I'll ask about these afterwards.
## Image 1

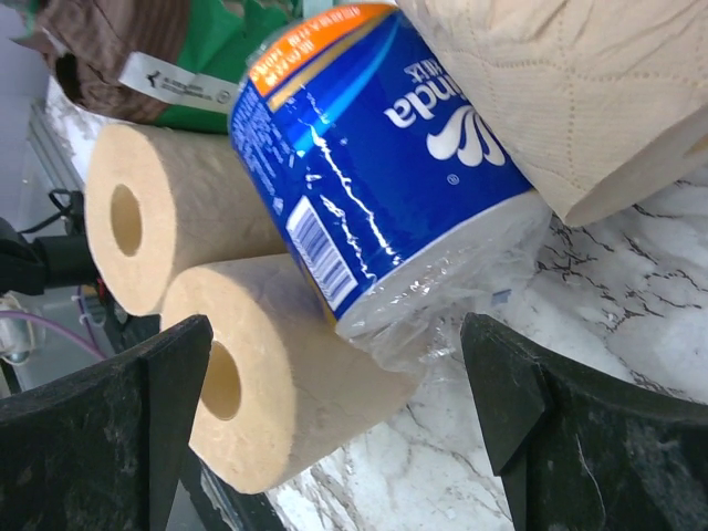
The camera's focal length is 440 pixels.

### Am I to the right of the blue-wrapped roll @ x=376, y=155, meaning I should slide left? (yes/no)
No

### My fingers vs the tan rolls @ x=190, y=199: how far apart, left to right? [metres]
0.075m left or so.

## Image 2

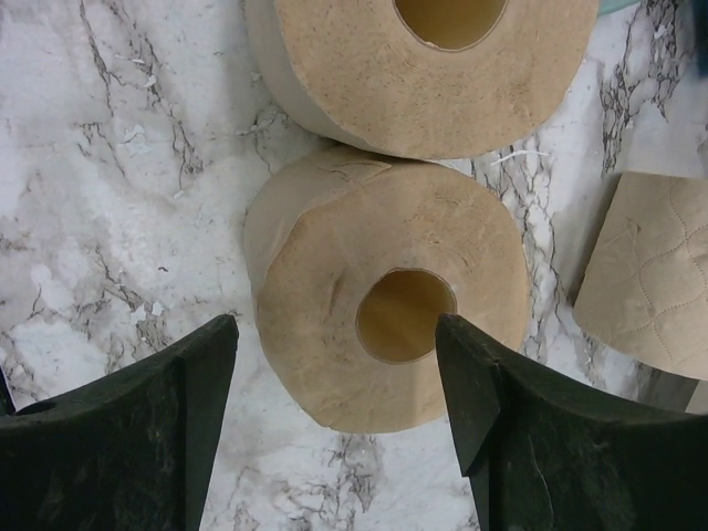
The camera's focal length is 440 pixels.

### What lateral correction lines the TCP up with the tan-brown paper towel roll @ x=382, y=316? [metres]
I'd say 0.018m right.

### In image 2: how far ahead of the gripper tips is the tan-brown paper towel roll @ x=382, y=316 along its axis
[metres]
Around 0.021m forward.

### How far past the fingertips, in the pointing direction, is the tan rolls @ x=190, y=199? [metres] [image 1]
0.085m in the pointing direction.

